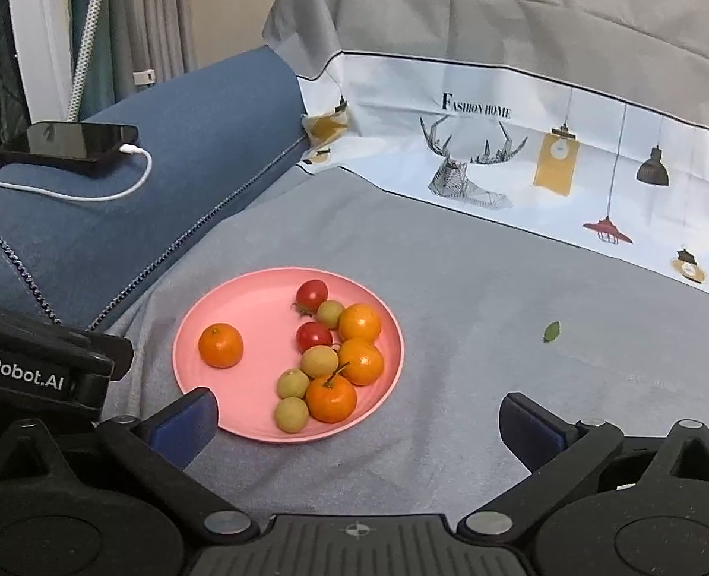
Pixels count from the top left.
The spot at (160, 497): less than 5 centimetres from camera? Nope
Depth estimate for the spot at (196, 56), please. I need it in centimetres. About 102.4 centimetres
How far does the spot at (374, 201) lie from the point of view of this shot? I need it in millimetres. About 600 millimetres
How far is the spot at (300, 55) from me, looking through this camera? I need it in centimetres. About 67.8 centimetres
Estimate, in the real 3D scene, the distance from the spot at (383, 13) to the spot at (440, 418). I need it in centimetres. About 63.0 centimetres
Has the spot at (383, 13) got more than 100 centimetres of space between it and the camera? Nope
